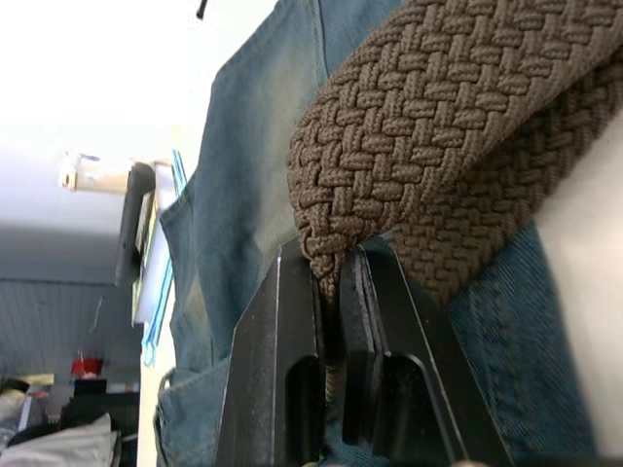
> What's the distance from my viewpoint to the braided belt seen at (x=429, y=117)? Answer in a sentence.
The braided belt seen at (x=429, y=117) is at a depth of 2.9 in.
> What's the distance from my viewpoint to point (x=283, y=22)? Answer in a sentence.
Point (x=283, y=22) is at a depth of 10.4 in.
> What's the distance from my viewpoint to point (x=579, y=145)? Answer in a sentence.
Point (x=579, y=145) is at a depth of 3.4 in.
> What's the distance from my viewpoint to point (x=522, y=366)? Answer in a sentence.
Point (x=522, y=366) is at a depth of 3.6 in.
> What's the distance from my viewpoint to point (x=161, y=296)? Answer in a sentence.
Point (x=161, y=296) is at a depth of 24.1 in.
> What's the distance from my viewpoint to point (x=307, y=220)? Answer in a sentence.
Point (x=307, y=220) is at a depth of 2.9 in.
